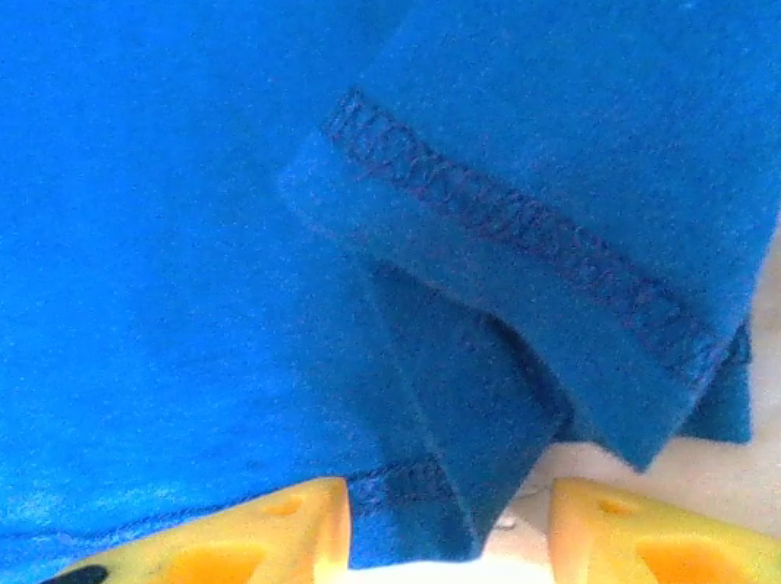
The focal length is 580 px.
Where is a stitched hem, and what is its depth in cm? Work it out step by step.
Pixel: (497, 212)
Edge pixels: (335, 111), (720, 362)
Apparent size = √((720 - 335)² + (362 - 111)²) = 460 px
Real size ≈ 6.0 cm
Depth = focal length · real size / apparent size = 580 · 6.0 / 460 = 7.6 cm
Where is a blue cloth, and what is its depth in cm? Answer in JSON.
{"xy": [214, 332], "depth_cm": 10.9}
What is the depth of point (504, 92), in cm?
7.2
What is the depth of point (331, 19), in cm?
9.4
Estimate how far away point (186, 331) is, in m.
0.111
